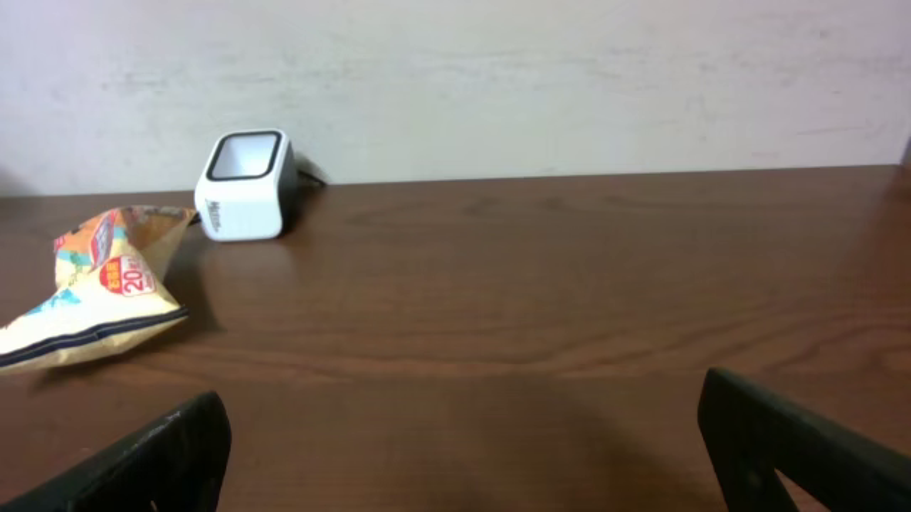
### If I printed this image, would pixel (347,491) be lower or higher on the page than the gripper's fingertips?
lower

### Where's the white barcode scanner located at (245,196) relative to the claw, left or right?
left

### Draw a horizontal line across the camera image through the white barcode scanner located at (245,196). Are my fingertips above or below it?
below

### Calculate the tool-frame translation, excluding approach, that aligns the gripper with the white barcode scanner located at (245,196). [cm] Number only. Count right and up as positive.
-21.3, -7.1

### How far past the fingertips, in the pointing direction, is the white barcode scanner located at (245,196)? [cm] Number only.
37.8

